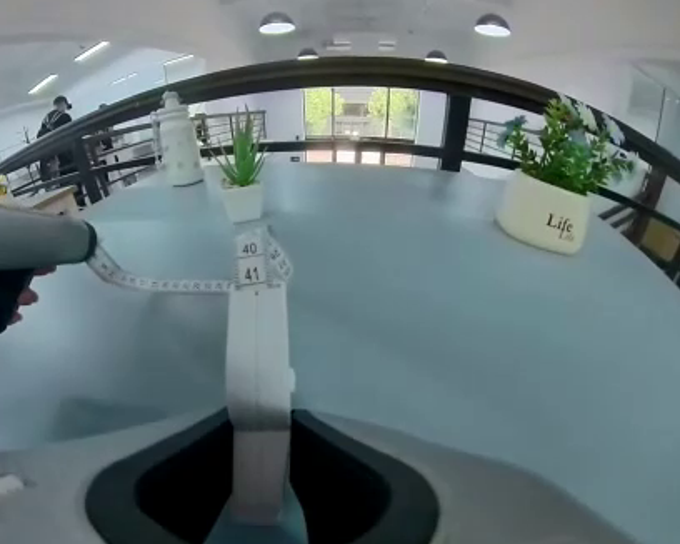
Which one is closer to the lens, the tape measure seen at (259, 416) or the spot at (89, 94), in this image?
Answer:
The tape measure seen at (259, 416).
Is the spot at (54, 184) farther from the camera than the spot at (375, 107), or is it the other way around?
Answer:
The spot at (375, 107).
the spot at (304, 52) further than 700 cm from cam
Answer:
No.
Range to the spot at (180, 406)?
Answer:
~10 cm.
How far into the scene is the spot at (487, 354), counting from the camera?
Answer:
~16 cm.
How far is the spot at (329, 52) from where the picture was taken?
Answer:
~464 cm.
